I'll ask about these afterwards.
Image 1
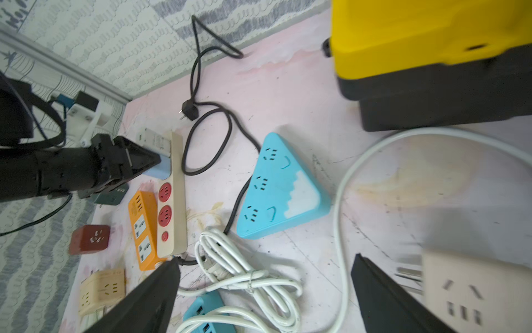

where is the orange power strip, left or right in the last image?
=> Left.
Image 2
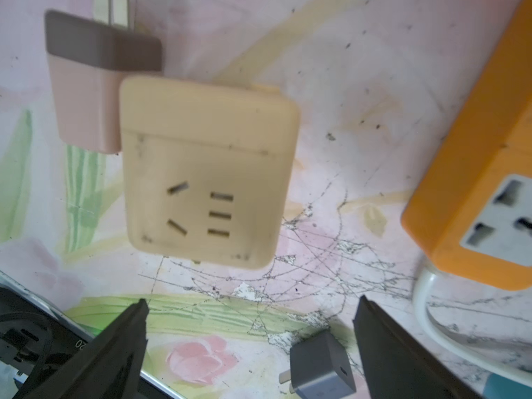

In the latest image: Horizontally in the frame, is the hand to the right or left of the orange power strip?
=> Left.
